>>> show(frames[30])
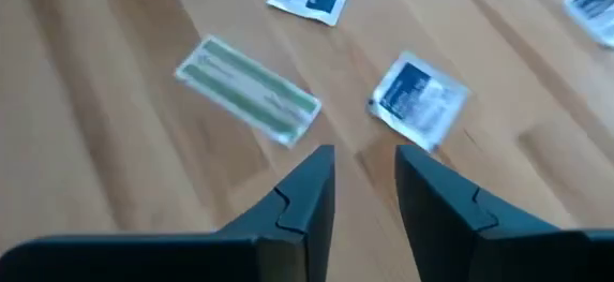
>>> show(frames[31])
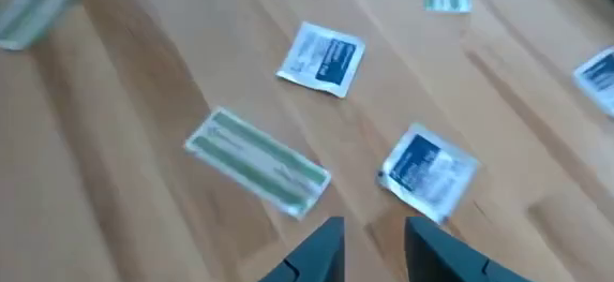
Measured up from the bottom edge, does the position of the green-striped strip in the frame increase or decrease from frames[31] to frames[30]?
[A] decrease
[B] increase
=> [B] increase
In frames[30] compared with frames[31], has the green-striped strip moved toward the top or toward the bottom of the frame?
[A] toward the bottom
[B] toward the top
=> [B] toward the top
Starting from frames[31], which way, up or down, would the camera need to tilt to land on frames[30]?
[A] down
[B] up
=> [A] down
